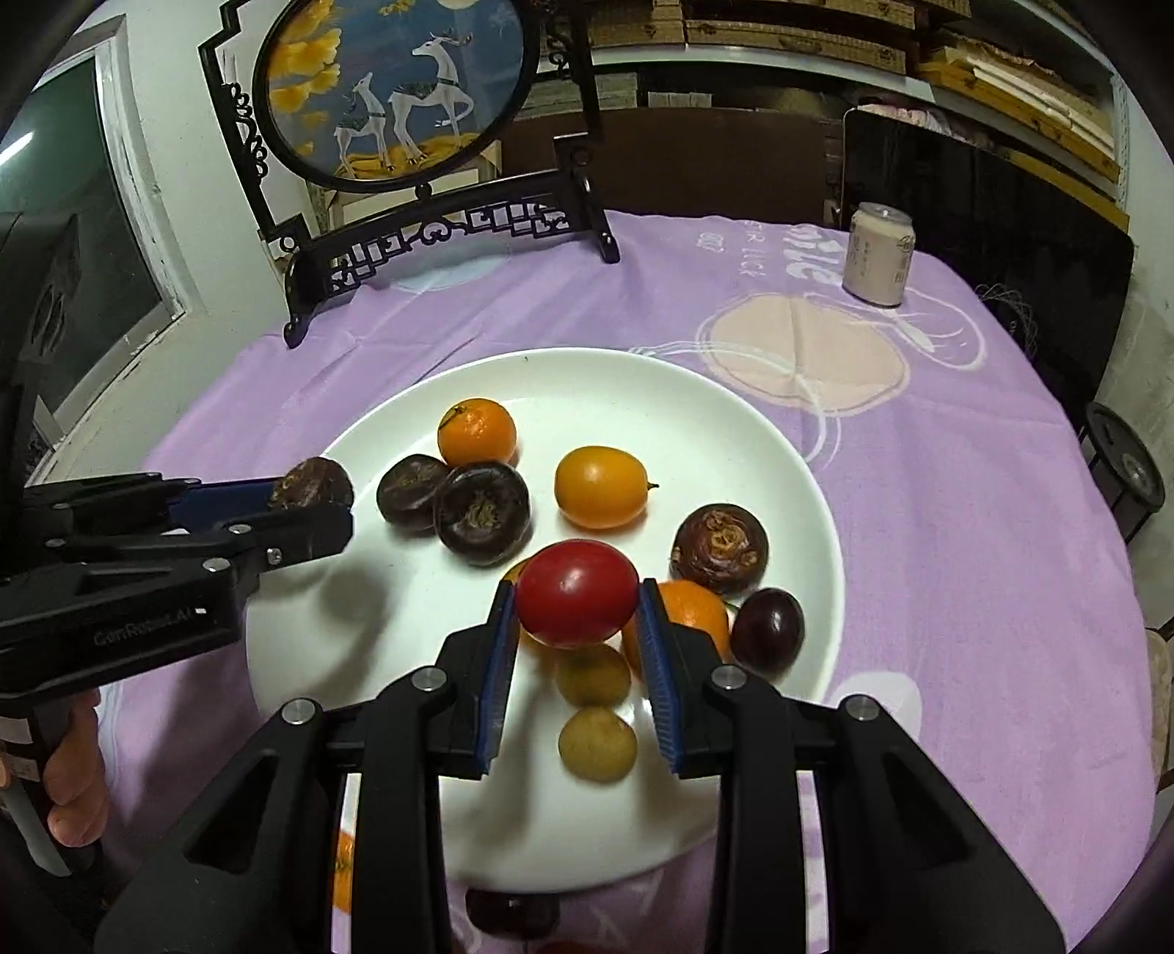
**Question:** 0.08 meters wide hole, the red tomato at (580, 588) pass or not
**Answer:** Yes.

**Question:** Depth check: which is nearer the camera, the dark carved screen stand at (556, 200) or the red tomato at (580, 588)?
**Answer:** In the comparison between the dark carved screen stand at (556, 200) and the red tomato at (580, 588), the closer to the camera is the red tomato.

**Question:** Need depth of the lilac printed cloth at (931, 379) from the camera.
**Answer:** The range from the camera to the lilac printed cloth at (931, 379) is 24.8 centimeters.

